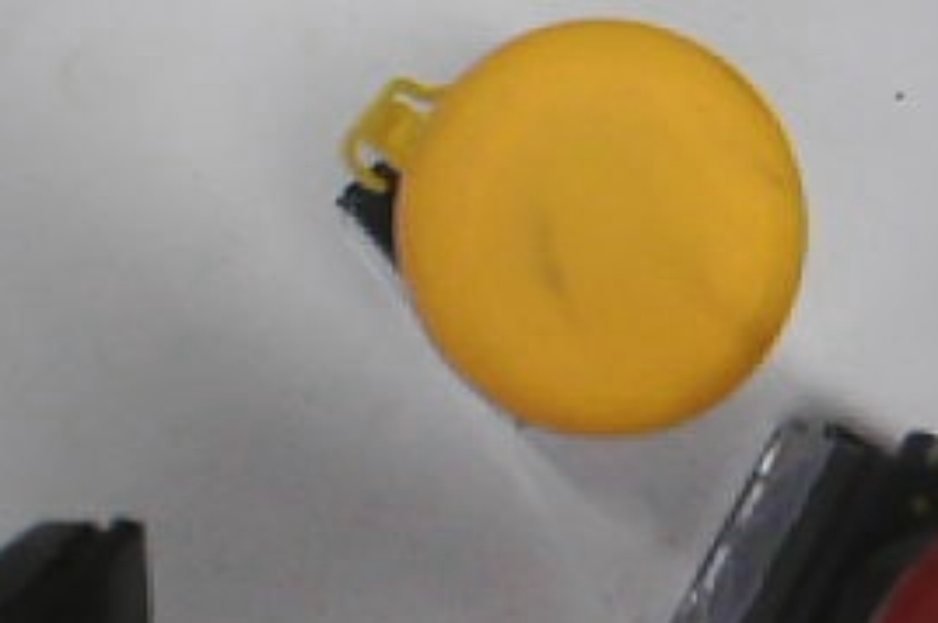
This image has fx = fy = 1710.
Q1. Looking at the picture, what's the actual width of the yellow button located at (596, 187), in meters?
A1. 0.038 metres or so.

